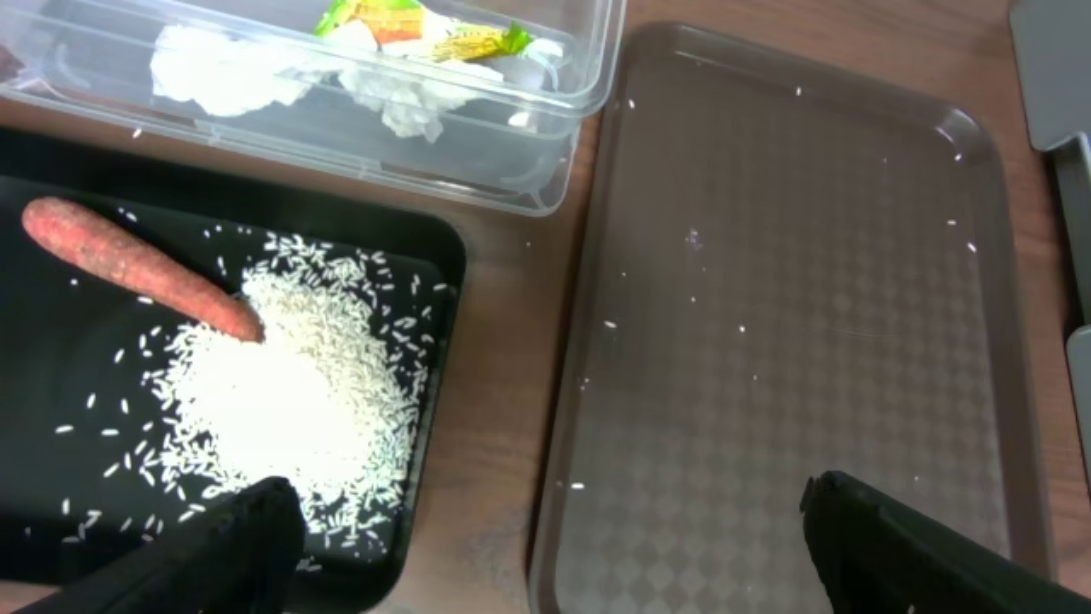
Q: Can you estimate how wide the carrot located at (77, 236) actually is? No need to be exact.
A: 2 cm
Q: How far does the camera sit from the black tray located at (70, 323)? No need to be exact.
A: 27 cm
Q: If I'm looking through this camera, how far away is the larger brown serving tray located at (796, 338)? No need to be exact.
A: 35 cm
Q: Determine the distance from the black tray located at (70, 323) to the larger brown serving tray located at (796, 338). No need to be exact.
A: 40 cm
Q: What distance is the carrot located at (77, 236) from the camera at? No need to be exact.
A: 26 cm
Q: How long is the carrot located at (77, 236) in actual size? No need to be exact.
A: 12 cm
